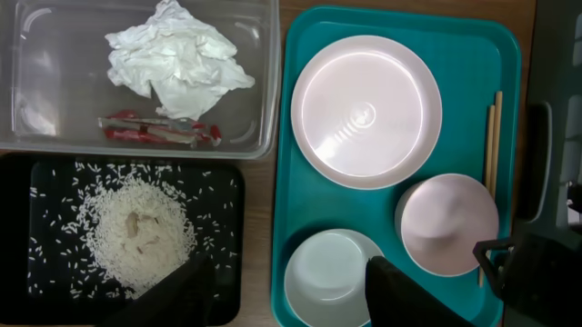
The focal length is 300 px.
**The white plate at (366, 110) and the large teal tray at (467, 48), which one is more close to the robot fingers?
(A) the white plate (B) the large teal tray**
A

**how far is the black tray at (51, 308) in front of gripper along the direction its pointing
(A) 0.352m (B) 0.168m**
B

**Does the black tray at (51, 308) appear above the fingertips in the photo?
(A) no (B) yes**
A

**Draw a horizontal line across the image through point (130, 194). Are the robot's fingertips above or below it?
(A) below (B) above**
A

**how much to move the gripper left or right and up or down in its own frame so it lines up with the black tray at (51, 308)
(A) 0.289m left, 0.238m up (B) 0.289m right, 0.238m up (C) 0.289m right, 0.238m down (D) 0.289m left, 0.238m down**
D

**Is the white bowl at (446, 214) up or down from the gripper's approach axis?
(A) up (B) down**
B

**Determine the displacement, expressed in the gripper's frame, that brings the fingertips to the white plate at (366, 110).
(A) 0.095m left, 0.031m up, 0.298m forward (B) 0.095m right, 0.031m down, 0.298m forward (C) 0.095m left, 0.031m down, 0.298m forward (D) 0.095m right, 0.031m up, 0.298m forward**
B

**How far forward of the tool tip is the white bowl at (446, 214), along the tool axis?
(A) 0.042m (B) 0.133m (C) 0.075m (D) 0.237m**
D

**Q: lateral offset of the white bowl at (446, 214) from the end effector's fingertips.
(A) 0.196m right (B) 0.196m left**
A

